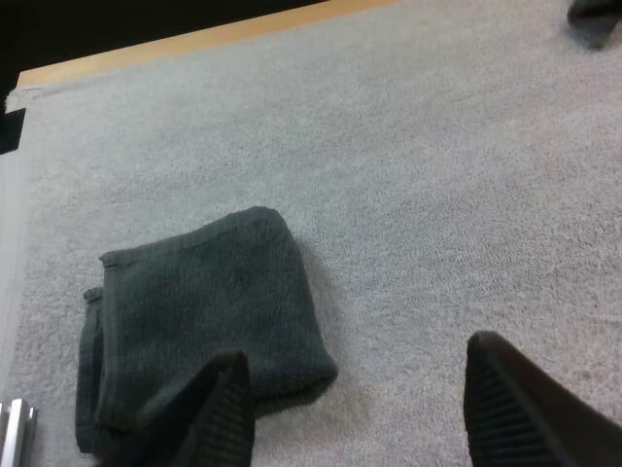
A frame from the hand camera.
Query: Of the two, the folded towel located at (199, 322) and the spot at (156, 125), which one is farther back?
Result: The spot at (156, 125) is the more distant one.
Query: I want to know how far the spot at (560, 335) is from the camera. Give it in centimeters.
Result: I'd say 36.8 cm.
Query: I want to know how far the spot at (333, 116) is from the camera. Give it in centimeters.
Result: Somewhere near 57.0 cm.
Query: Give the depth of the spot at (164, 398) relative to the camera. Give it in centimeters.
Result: It's roughly 32.9 cm from the lens.
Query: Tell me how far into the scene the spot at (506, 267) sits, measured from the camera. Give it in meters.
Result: Depth: 0.412 m.
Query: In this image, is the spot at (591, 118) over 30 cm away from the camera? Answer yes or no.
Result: Yes.
